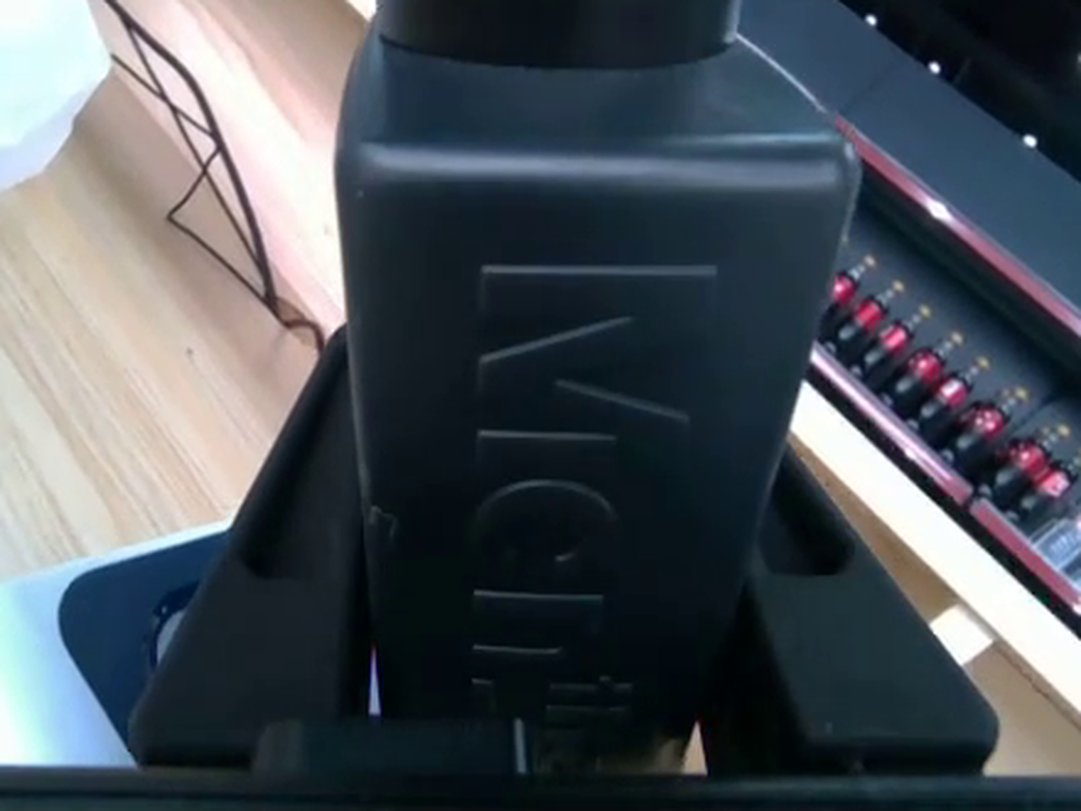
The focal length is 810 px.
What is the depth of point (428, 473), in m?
0.068
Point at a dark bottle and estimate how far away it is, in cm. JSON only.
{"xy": [600, 175], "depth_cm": 5.4}
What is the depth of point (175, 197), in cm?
49.5
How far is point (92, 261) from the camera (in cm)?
35.3
